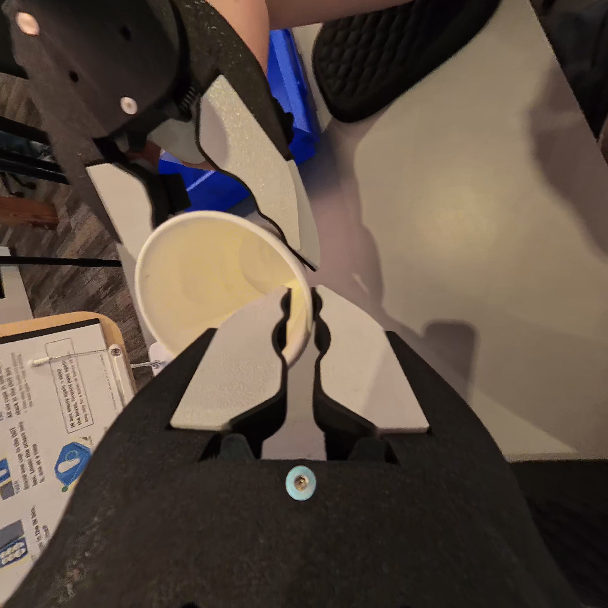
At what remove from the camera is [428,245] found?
287 millimetres

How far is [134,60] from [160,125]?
0.030 m

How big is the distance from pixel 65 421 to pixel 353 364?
44.3 centimetres

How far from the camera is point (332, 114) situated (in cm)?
32.3

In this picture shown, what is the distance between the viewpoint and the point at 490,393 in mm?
271

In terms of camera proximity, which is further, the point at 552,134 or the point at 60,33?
the point at 552,134

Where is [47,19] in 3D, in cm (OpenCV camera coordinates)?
(-9.8, -10.9, 9.8)

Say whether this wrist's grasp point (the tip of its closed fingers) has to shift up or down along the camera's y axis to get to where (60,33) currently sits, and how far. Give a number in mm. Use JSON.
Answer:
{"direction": "up", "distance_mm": 98}

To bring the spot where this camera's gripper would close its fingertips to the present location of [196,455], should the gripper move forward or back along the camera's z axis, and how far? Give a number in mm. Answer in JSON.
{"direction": "back", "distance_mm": 88}

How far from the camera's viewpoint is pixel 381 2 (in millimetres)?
191

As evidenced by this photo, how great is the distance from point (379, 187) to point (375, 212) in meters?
0.029

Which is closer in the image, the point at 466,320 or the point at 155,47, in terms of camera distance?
the point at 155,47

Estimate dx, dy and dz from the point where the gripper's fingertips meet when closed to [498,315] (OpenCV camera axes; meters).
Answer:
(0.200, 0.020, 0.117)

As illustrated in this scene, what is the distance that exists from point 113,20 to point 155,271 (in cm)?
9.6

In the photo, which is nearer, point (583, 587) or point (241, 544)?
point (241, 544)

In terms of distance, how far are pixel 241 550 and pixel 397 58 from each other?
15.16 inches

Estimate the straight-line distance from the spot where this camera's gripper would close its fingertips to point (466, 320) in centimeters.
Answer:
22.1

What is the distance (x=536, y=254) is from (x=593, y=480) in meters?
0.207

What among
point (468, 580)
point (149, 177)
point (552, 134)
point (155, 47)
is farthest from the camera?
point (552, 134)

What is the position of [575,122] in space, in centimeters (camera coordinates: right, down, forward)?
(23.5, -15.8, 22.1)

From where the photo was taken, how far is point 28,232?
2.800m

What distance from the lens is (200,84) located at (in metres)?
0.105

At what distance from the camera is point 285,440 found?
0.414 meters

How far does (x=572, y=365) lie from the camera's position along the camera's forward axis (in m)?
0.237

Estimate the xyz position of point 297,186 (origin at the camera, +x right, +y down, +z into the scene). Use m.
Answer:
(-0.003, -0.056, 0.121)

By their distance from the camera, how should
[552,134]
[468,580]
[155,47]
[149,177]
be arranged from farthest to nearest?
[552,134] > [149,177] > [155,47] > [468,580]

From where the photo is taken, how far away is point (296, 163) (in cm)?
34.5
